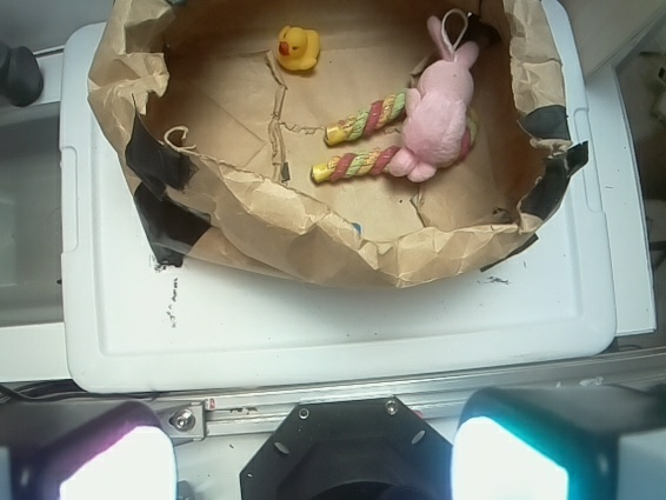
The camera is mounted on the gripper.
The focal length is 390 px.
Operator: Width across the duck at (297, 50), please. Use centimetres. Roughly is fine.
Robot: Roughly 3 cm.
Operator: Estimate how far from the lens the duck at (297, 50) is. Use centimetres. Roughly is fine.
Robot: Roughly 29 cm.
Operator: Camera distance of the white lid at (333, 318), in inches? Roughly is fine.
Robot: Roughly 11 in.
